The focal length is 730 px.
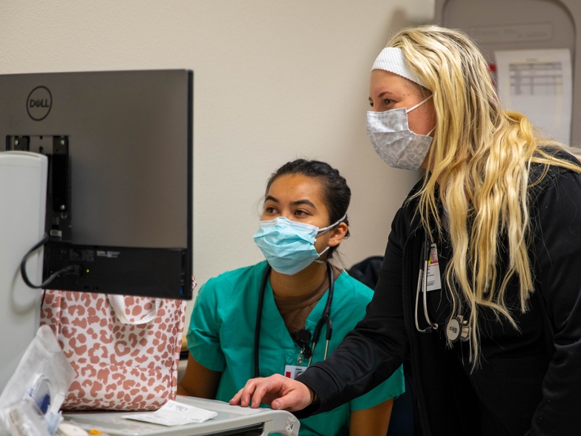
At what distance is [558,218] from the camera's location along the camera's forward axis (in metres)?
1.40

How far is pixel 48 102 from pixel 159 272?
0.36 m

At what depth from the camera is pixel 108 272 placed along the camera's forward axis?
1.25 metres

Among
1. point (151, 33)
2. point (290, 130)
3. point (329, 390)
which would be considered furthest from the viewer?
point (290, 130)

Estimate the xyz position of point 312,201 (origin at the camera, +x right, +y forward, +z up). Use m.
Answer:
(0.06, 2.02, 0.05)

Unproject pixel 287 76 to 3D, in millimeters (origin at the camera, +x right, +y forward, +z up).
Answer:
(-11, 2638, 507)

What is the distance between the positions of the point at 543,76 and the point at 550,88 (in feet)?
0.19

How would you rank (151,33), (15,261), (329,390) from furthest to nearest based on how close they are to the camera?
(151,33)
(329,390)
(15,261)

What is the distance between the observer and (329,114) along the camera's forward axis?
2.79m

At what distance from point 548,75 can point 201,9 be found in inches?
55.5

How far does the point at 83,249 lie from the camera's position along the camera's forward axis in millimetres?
1274

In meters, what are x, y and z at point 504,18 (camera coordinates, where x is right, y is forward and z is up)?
(0.87, 2.95, 0.81)

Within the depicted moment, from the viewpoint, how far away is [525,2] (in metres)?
2.92

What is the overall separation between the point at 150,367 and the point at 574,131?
2.14 metres

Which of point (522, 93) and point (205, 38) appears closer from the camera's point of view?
point (205, 38)

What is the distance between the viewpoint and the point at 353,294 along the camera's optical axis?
6.57 feet

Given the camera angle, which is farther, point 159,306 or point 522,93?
point 522,93

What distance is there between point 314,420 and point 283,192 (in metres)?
0.61

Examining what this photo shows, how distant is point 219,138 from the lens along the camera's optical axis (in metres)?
2.44

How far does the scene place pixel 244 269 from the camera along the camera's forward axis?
82.6 inches

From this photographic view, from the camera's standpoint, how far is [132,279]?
1.24m

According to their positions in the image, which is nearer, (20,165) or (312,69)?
(20,165)

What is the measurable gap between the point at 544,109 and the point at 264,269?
1.48 meters
